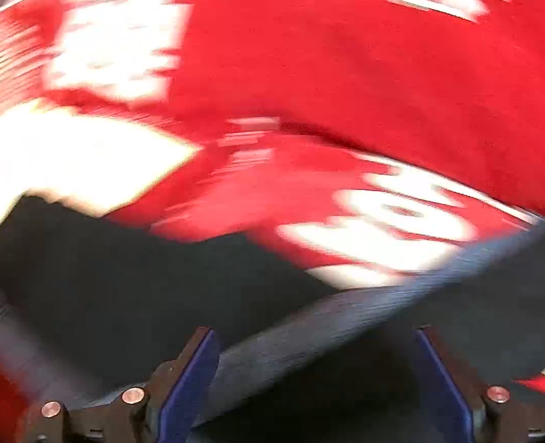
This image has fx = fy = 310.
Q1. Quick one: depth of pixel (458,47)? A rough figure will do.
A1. 27 cm.

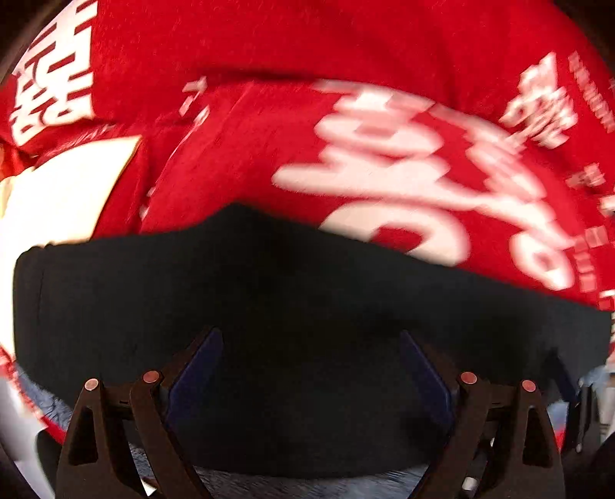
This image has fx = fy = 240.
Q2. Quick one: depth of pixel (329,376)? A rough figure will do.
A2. 12 cm.

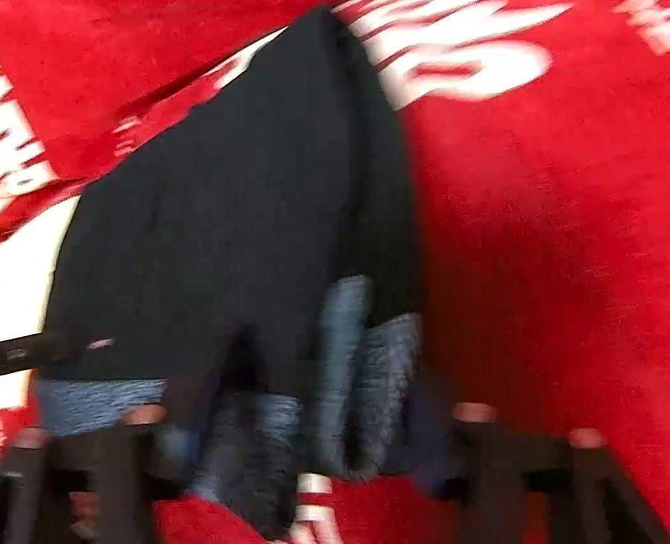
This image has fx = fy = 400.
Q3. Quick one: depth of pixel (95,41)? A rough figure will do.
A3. 41 cm.

